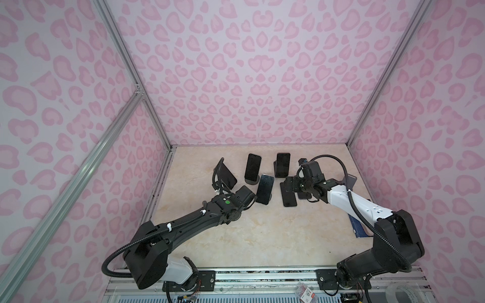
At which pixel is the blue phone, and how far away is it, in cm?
(287, 187), 81.9 cm
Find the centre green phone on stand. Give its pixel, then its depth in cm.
(265, 184), 94.0 cm
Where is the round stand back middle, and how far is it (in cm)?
(250, 181), 104.4 cm
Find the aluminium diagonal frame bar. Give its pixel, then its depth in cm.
(138, 98), 88.3 cm
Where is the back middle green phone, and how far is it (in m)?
(253, 161), 0.968 m
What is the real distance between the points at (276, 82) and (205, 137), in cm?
55.6
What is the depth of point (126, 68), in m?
0.844
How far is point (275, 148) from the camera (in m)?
1.212
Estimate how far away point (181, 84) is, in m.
0.944
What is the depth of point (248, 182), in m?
1.037
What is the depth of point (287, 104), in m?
1.046
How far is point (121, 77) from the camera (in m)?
0.821
